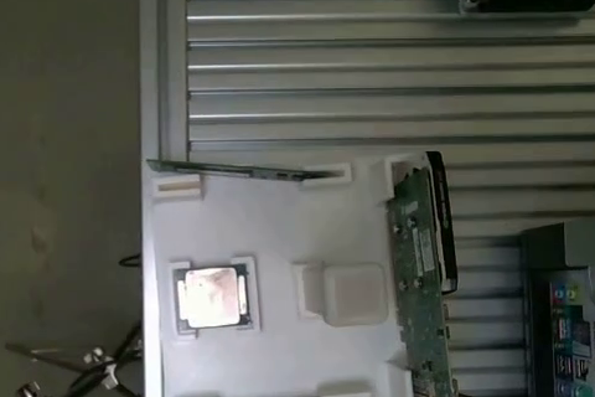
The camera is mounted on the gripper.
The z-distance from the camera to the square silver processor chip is 35.7 centimetres.
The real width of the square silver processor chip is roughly 5.0 centimetres.
